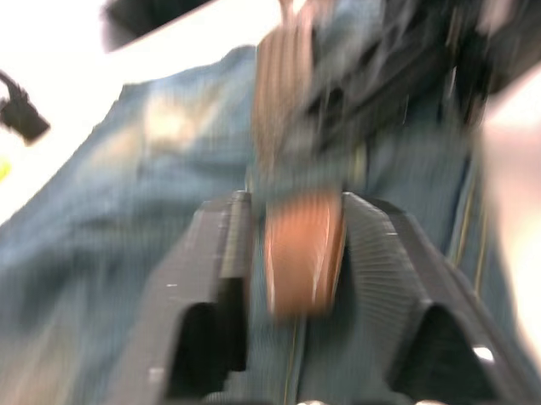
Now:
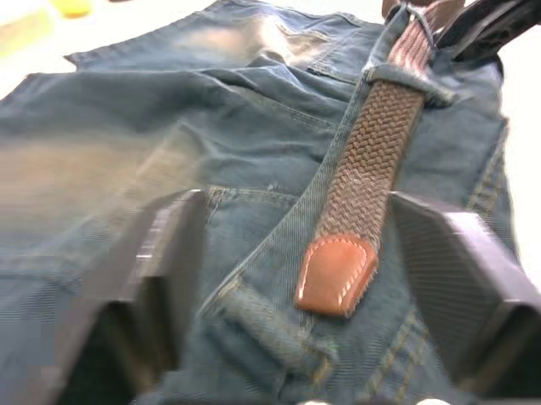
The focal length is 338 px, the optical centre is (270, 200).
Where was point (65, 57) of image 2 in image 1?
out of view
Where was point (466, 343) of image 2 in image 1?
on the gripper
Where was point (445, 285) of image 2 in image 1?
on the gripper
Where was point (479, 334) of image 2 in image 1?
on the gripper
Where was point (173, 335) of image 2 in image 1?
on the gripper
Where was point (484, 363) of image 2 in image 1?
on the gripper
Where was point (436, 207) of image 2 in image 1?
on the gripper
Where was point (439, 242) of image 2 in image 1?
on the gripper
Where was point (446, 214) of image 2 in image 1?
on the gripper
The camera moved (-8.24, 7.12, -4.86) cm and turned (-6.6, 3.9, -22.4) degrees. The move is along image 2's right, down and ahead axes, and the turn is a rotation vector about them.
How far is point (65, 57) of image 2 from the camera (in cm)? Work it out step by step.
Same point in image 1: out of view, so can't triangulate
Estimated depth ≈ 32.2 cm
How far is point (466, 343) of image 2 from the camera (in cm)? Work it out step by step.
Same point in image 1: it moves with the camera, so can't triangulate
Estimated depth ≈ 6.5 cm
